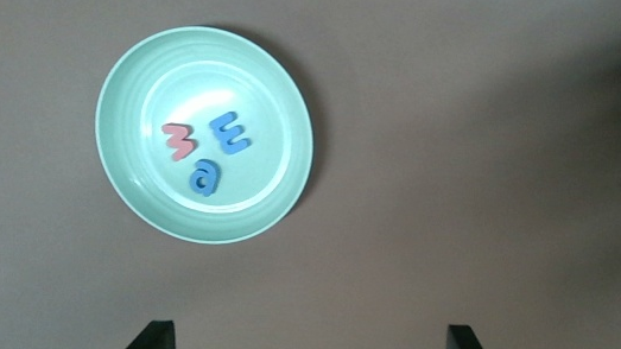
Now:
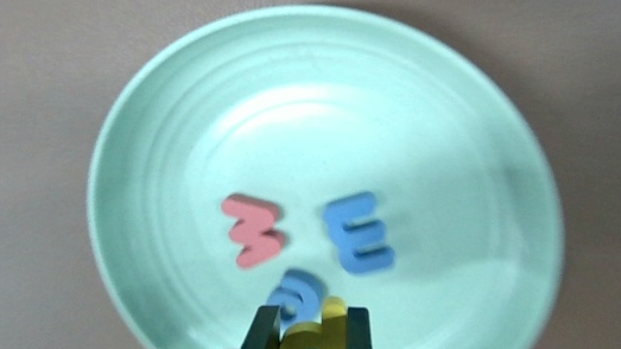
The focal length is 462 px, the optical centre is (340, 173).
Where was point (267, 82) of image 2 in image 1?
[175, 65]
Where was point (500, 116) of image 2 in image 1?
[271, 63]
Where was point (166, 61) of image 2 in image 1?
[127, 58]
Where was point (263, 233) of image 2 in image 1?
[184, 140]
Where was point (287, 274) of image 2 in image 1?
[199, 161]
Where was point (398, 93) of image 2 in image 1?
[232, 61]
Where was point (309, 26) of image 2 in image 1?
[187, 36]
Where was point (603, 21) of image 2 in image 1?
[314, 20]
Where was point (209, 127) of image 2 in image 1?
[151, 90]
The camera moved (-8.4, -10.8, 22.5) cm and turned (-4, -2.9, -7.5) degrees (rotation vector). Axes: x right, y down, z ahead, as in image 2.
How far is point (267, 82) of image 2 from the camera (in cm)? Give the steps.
In image 1: (175, 65)
Lens distortion: small
Without the rotation = (175, 65) rotated by (4, 2.9, 7.5) degrees = (215, 13)
Parallax in y = 13 - 82 = -69 px
Pixels from centre = 13 - 173 = -160 px
Depth = (focal length × move down - pixels from centre × move ahead) / parallax = (462 × (-10.8) - (-160) × 22.5) / (-69) = (-4989.6 - (-3600)) / (-69) = -1389.6 / (-69) = 20.1 cm
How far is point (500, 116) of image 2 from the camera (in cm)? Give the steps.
In image 1: (271, 63)
Lens distortion: small
Without the rotation = (271, 63) rotated by (4, 2.9, 7.5) degrees = (311, 22)
Parallax in x = 311 - 500 = -189 px
Pixels from centre = 311 - 340 = -29 px
Depth = (focal length × move right - pixels from centre × move ahead) / parallax = (462 × (-8.4) - (-29) × 22.5) / (-189) = (-3880.8 - (-652.5)) / (-189) = -3228.3 / (-189) = 17.1 cm
